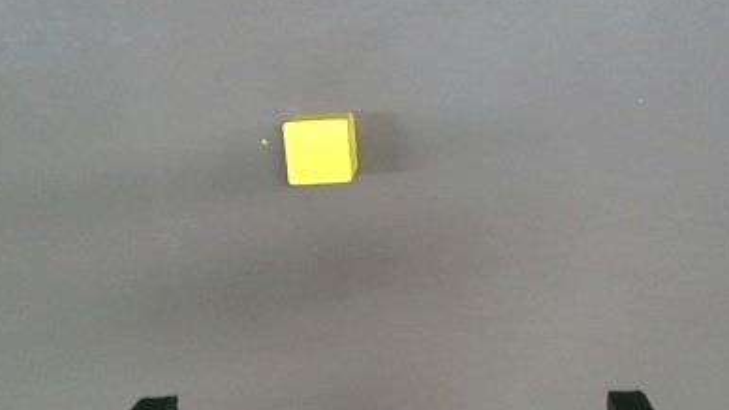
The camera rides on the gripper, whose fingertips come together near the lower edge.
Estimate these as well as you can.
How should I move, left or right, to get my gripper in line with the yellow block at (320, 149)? left
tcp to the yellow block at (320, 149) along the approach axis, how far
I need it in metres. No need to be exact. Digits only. 0.39
